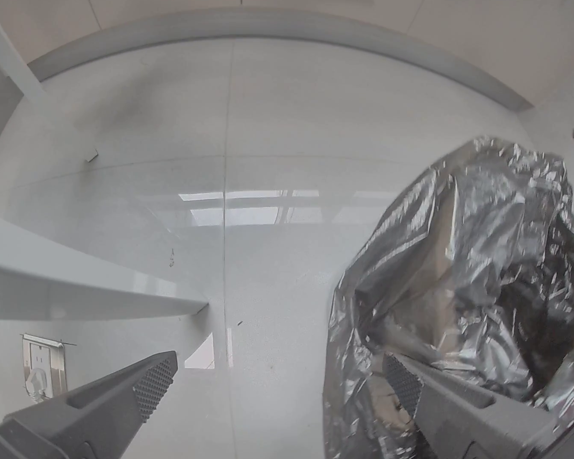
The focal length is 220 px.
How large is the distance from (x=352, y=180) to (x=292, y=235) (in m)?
0.160

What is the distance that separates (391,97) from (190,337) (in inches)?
27.32

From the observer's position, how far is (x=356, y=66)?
0.544 metres

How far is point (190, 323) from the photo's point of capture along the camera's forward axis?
280mm

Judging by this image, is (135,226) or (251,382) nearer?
(251,382)

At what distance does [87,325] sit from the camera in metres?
0.248

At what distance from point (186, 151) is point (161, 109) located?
5.78 inches

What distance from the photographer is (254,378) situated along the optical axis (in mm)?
267

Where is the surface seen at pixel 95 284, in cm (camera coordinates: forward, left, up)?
(8.5, 9.5, -2.6)

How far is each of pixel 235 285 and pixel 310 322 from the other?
0.121 meters

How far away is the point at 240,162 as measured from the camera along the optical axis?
381mm

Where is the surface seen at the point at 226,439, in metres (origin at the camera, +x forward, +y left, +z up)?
(0.226, 0.083, -0.296)

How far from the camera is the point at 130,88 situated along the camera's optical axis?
0.420m

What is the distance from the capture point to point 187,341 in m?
0.271

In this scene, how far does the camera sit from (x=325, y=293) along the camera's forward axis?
323mm

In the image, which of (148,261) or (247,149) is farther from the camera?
(247,149)

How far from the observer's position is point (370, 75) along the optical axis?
53.7 centimetres

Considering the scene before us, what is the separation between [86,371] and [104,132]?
18.20 inches

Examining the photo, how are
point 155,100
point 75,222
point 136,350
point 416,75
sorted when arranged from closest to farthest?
point 136,350
point 75,222
point 155,100
point 416,75

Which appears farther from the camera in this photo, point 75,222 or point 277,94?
point 277,94

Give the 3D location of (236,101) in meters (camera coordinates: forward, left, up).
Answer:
(0.433, 0.105, 0.275)

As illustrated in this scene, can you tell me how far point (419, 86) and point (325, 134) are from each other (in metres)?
0.443

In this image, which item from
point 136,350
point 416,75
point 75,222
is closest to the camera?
point 136,350
